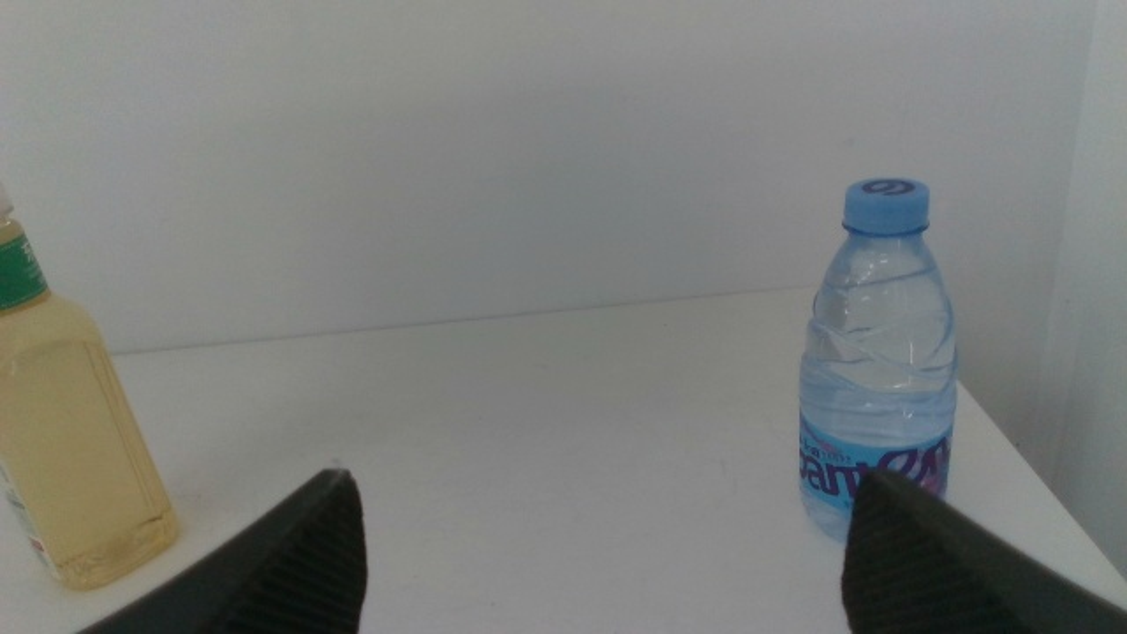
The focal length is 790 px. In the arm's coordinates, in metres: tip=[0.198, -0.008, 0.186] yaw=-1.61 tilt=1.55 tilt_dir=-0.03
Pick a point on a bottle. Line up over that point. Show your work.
Bottle: pixel (877, 358)
Spot straight below the gripper: below the image
Error right in the image ≈ 0.116 m
Error up in the image ≈ 0.209 m
Image right, in the arm's axes = (cos(yaw), sin(yaw)) = (cos(-1.61), sin(-1.61)) = (-0.039, -0.999)
Image up, in the arm's axes = (-sin(yaw), cos(yaw)) = (0.999, -0.039)
Move = error right × image right + error up × image up = 0.116 × (-0.039, -0.999) + 0.209 × (0.999, -0.039) = (0.204, -0.124) m
Goal = tip + move = (0.198, -0.008) + (0.204, -0.124) = (0.402, -0.132) m
Length of the move = √(0.204² + (-0.124)²) = 0.239 m
Lined up before moving (within 0.02 m)? 0.239 ≥ 0.02, so no
